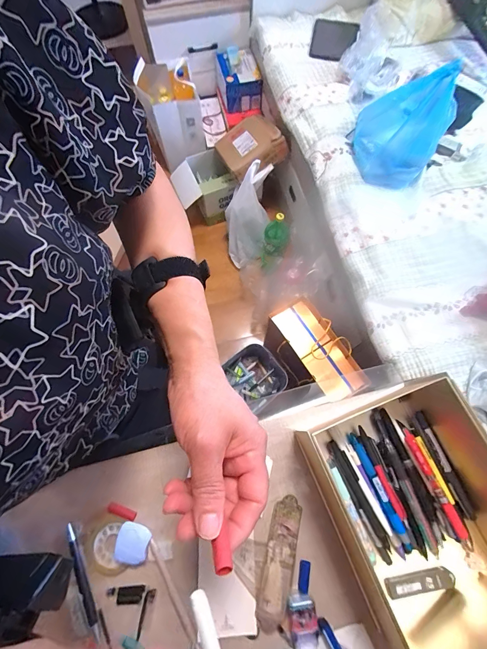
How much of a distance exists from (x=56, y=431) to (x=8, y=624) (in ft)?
0.40

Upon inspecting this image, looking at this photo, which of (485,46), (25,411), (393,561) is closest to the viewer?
(25,411)

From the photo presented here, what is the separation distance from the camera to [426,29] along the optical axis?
108.6cm

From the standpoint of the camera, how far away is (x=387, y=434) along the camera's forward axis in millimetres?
406

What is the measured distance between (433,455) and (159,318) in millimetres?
394

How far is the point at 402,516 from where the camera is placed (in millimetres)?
369

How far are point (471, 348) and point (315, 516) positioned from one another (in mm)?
638

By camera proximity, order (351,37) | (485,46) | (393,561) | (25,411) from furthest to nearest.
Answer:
(351,37)
(485,46)
(393,561)
(25,411)

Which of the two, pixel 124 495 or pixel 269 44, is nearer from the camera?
pixel 124 495

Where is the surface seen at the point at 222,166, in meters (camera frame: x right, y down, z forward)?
(-0.094, -0.701, 1.314)

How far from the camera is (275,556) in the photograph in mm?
369

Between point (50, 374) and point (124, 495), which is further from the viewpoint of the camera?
point (124, 495)

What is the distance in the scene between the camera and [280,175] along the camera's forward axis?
1246 millimetres

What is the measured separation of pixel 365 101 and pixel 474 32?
1.243 ft

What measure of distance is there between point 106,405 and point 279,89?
4.236 ft

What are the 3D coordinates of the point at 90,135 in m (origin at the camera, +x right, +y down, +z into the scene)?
(-0.105, -0.129, 0.202)

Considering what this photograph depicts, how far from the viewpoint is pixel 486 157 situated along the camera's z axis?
864 millimetres

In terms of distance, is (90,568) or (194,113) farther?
(194,113)

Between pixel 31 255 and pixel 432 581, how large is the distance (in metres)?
0.53

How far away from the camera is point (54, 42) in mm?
175

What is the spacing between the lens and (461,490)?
1.223 feet

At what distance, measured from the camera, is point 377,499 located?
1.238 ft

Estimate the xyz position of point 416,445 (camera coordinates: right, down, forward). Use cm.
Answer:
(22.7, 16.0, 39.0)
